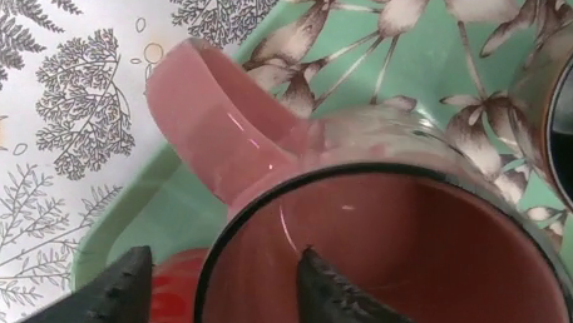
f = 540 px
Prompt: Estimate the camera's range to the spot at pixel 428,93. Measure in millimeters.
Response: 227mm.

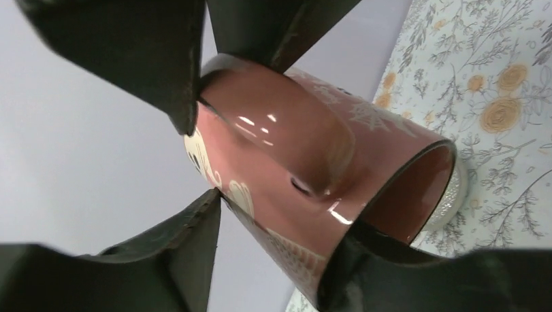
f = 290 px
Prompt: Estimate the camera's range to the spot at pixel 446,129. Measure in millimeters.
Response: 362mm.

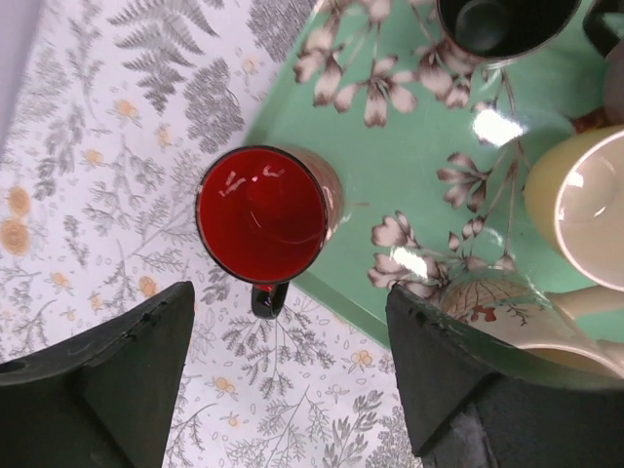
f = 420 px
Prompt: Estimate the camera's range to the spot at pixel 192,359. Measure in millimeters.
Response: 405mm.

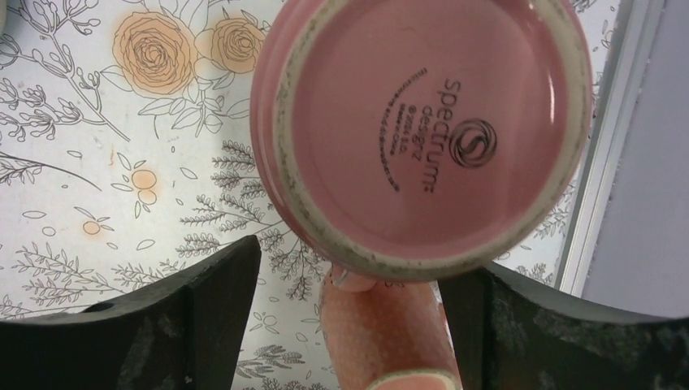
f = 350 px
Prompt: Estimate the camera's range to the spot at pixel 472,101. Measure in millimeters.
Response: 82mm.

